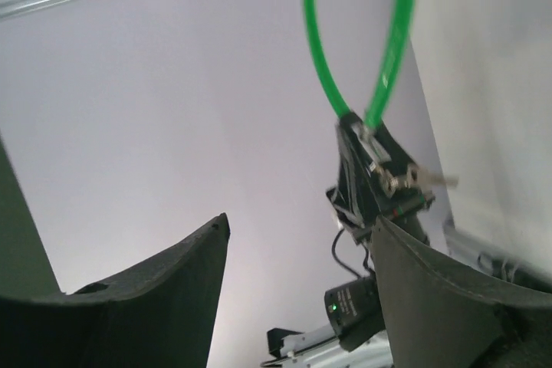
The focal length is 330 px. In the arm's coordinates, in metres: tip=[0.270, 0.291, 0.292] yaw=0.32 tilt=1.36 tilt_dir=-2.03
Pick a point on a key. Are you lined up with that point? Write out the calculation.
Key: pixel (428, 180)
Going straight down, the gripper lands: right of the image
Offset right in the image ≈ 0.023 m (measured in the arm's xy plane; from this camera angle, the point appears left of the landing spot)
Offset up in the image ≈ -0.128 m
Image right, in the arm's axes = (cos(yaw), sin(yaw)) = (cos(0.32), sin(0.32)) = (0.949, 0.315)
Image up, in the arm's axes = (-sin(yaw), cos(yaw)) = (-0.315, 0.949)
Move = offset right * image right + offset up * image up = 0.023 * (0.949, 0.315) + (-0.128) * (-0.315, 0.949) = (0.062, -0.114) m
Target = tip + move = (0.270, 0.291) + (0.062, -0.114) = (0.332, 0.177) m
Distance to move = sqrt(0.062^2 + (-0.114)^2) = 0.130 m
Lined up (within 0.02 m)? 0.130 >= 0.02, so no
